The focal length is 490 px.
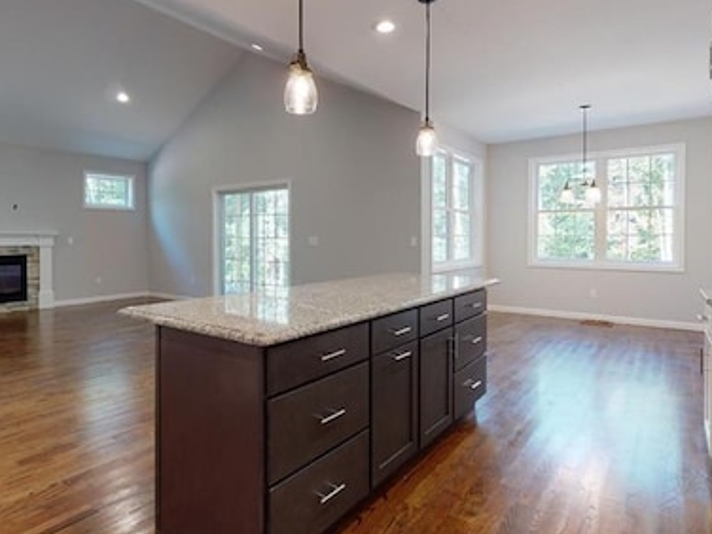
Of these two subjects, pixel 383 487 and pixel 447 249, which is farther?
pixel 447 249

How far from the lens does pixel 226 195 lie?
787 centimetres

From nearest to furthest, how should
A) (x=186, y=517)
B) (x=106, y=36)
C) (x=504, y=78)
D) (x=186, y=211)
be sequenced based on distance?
(x=186, y=517)
(x=504, y=78)
(x=106, y=36)
(x=186, y=211)

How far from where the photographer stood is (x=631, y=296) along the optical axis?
6765mm

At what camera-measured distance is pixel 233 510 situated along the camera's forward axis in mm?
1683

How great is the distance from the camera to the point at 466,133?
22.8ft

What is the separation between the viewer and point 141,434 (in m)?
2.95

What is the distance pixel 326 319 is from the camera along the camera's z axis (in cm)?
187

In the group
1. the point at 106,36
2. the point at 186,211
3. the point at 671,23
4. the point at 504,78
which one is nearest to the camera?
the point at 671,23

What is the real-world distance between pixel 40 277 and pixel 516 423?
7.49m

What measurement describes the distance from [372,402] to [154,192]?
7.96 metres

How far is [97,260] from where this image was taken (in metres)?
8.38

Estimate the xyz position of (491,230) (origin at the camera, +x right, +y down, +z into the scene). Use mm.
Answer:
(2064, -591, 7734)

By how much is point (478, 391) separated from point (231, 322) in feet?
6.88

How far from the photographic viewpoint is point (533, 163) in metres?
7.33

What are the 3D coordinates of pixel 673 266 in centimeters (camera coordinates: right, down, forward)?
(396, -3, 647)

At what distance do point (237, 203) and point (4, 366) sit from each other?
414cm

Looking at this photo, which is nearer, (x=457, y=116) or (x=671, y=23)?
(x=671, y=23)

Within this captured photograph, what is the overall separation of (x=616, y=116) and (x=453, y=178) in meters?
2.08

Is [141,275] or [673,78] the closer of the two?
[673,78]

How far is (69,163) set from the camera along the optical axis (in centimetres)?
792

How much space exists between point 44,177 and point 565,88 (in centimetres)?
759

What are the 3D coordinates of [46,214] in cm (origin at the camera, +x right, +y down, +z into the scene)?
(-503, -86, 769)
